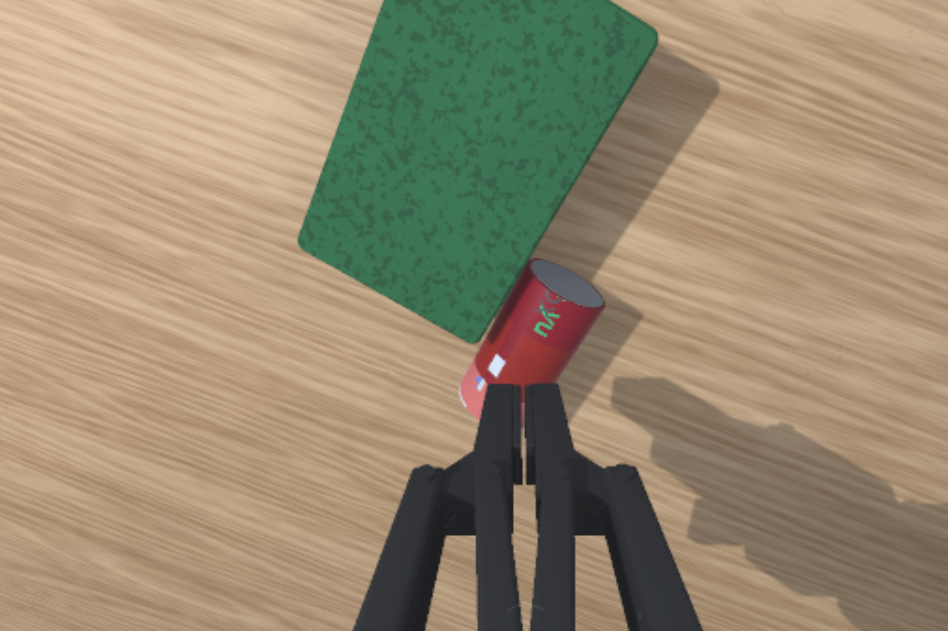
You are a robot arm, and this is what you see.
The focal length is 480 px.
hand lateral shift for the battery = 0.4 cm right
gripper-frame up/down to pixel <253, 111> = 8.0 cm up
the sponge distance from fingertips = 8.8 cm
